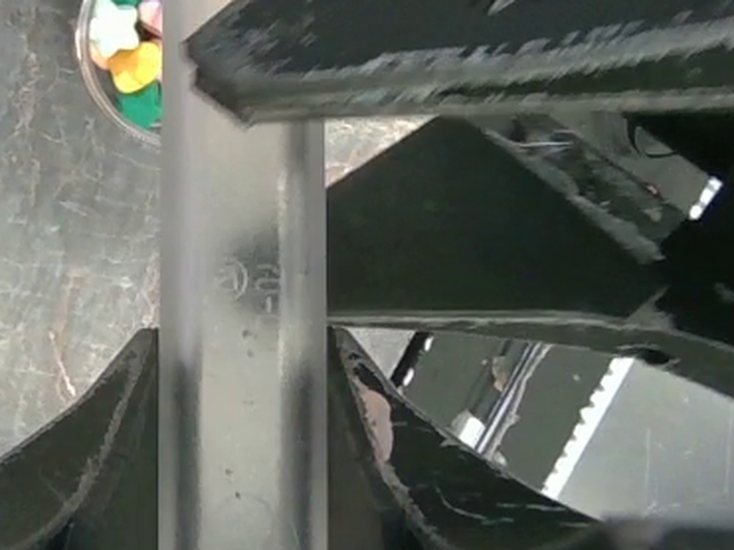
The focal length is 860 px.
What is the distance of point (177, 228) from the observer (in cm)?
11.9

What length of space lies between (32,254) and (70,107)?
68mm

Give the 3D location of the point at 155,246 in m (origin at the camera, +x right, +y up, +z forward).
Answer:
(-0.100, 0.014, 0.394)

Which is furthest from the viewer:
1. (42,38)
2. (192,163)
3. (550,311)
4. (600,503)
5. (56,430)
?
(600,503)

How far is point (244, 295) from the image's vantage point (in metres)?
0.12

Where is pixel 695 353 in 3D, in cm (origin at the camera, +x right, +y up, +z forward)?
(5.9, -1.4, 16.6)

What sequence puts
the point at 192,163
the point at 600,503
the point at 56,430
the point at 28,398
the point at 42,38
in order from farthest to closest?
the point at 600,503, the point at 28,398, the point at 42,38, the point at 192,163, the point at 56,430

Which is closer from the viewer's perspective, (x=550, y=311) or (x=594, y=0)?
(x=594, y=0)

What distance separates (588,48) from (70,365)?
0.34m

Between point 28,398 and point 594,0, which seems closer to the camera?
point 594,0

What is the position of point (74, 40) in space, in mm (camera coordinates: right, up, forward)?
(-127, 102, 355)

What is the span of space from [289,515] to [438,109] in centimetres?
5.8

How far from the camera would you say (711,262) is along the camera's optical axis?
0.17m

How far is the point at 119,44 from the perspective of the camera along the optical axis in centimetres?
33.8

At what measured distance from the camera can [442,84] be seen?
0.10m

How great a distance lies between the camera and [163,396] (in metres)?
0.12

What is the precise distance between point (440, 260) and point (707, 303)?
4.8 centimetres

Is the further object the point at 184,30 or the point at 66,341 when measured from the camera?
the point at 66,341

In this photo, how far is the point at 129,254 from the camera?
39.0cm

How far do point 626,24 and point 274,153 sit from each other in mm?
48

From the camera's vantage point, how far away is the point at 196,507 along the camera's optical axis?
117 mm

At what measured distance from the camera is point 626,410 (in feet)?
1.74

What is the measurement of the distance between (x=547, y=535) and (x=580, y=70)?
0.06 metres
